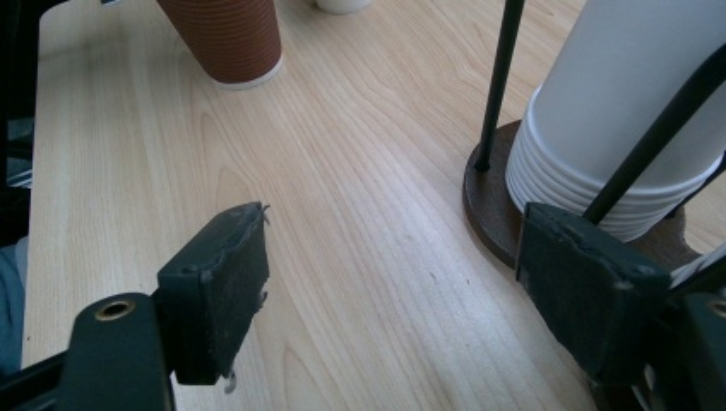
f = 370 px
Q: What's the distance from my viewpoint to the surface at (415, 326) in millimeters?
A: 178 mm.
Q: The surface at (591, 115) — depth in millimeters?
A: 132 mm.
Q: Is the distance from the camera to the surface at (146, 213) greater than the distance to the surface at (271, 336)? Yes or no?
A: Yes.
Q: distance from camera to the surface at (559, 350) in millimeters?
A: 166 mm.
Q: Report the depth value at the surface at (220, 387). Report lengths in millimeters.
A: 172 mm.
Q: How far off is the surface at (519, 339) from whoever took this picture in millimeters?
A: 170 mm.
Q: Distance of the surface at (519, 339) relative to the surface at (415, 326) in millimeters?
A: 48 mm.
